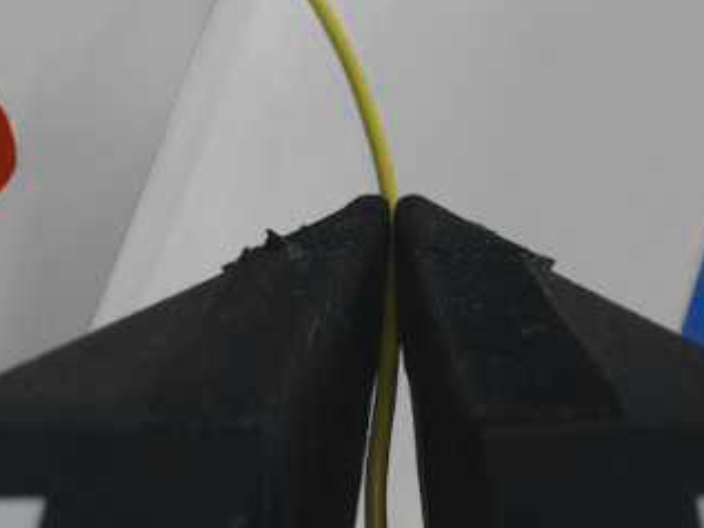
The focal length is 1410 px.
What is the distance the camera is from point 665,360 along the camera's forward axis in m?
0.093

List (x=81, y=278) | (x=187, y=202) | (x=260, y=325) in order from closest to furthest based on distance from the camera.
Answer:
1. (x=260, y=325)
2. (x=81, y=278)
3. (x=187, y=202)

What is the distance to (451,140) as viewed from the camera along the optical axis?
0.716ft

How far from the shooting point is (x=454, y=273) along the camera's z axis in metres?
0.123

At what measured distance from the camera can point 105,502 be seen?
71 millimetres

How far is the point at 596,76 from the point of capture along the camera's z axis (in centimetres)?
22.3

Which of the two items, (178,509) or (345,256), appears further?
(345,256)

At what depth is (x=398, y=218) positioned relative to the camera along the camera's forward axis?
156mm

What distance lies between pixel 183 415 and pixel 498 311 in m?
0.036

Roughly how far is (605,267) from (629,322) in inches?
4.78

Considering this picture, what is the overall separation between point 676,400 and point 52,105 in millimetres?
122

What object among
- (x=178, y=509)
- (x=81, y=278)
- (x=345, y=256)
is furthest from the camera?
(x=81, y=278)

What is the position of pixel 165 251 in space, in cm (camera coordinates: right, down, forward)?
(-2.8, -0.2, 21.0)

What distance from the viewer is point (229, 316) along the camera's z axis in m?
0.105

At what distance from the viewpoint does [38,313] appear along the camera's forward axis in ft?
0.613

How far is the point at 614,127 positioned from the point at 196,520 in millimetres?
165

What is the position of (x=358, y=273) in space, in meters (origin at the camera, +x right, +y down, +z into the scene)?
(0.001, 0.001, 0.136)

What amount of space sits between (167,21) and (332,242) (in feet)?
0.215

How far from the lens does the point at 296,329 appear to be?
0.331ft

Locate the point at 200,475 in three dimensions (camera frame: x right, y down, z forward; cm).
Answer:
(-0.8, 1.1, 7.2)

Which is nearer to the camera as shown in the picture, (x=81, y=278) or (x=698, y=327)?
(x=81, y=278)

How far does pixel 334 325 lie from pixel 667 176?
0.401ft

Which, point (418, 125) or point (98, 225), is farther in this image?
point (418, 125)
